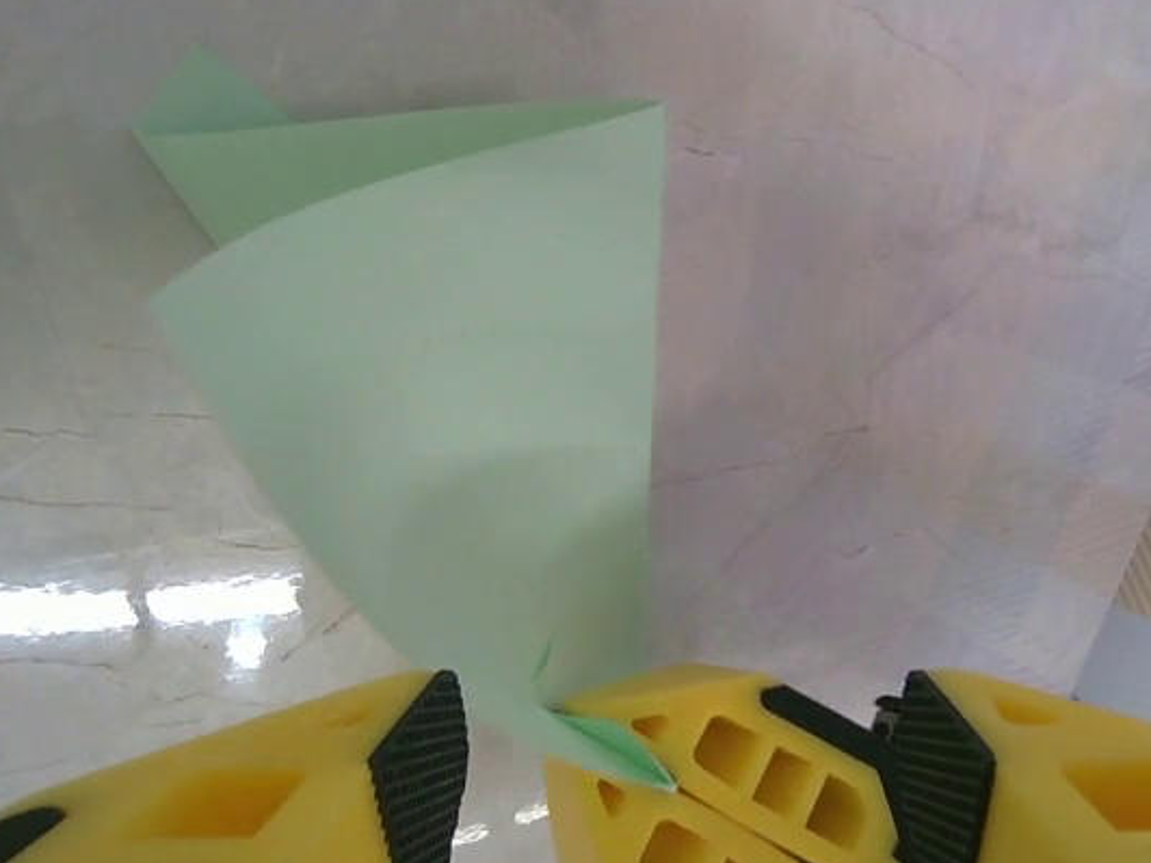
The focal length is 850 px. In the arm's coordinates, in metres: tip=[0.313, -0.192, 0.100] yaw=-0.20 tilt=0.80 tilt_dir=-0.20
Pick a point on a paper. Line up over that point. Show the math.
Paper: pixel (418, 351)
Spot straight below the gripper: (360, 474)
Offset right in the picture ≈ 0.013 m
Offset up in the picture ≈ 0.018 m
Picture right, in the arm's axes = (cos(yaw), sin(yaw)) = (cos(-0.20), sin(-0.20)) = (0.980, -0.199)
Picture up, in the arm's axes = (-sin(yaw), cos(yaw)) = (0.199, 0.980)
Move = offset right × picture right + offset up × picture up = 0.013 × (0.980, -0.199) + 0.018 × (0.199, 0.980) = (0.016, 0.015) m
Target = tip + move = (0.313, -0.192) + (0.016, 0.015) = (0.329, -0.177) m
Distance to move = √(0.016² + 0.015²) = 0.022 m
Lined up before moving (within 0.02 m)? 0.022 ≥ 0.02, so no
